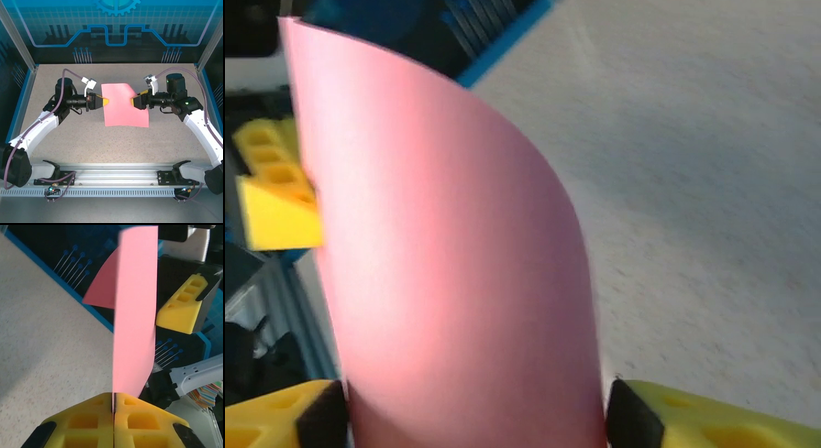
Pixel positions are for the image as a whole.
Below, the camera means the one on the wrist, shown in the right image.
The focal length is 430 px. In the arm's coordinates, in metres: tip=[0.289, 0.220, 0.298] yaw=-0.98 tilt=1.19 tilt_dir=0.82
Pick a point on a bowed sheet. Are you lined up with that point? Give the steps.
Bowed sheet: pixel (447, 303)
Where the gripper would land if lowered straight down: (477, 401)
Error right in the picture ≈ 0.008 m (as if seen from straight overhead; perspective puts the point's pixel left of the landing spot)
Error up in the picture ≈ 0.009 m
Picture right, in the arm's axes = (cos(yaw), sin(yaw)) = (cos(-0.98), sin(-0.98)) = (0.557, -0.830)
Picture up, in the arm's axes = (-sin(yaw), cos(yaw)) = (0.830, 0.557)
Move = error right * picture right + error up * picture up = 0.008 * (0.557, -0.830) + 0.009 * (0.830, 0.557) = (0.012, -0.002) m
Goal = tip + move = (0.289, 0.220) + (0.012, -0.002) = (0.301, 0.218) m
Length of the move = sqrt(0.012^2 + (-0.002)^2) = 0.012 m
Lined up (within 0.02 m)? 0.012 < 0.02, so yes
